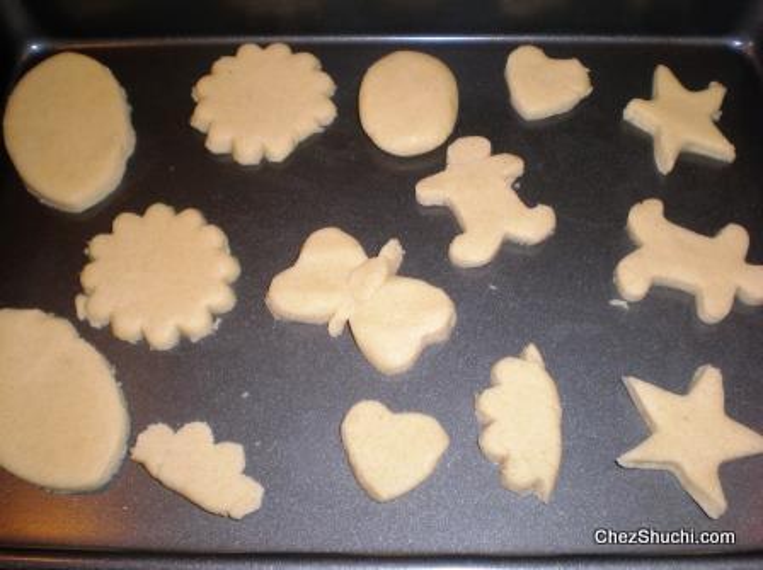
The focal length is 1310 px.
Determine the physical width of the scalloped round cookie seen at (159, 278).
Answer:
~7.1 cm
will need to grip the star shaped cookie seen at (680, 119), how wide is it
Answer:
~5.3 cm
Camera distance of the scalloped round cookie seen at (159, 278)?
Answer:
~57.0 cm
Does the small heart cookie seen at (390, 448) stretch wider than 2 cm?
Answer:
yes
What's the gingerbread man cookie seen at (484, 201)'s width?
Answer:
~4.6 cm
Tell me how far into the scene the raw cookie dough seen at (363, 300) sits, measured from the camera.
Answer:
~55.6 cm
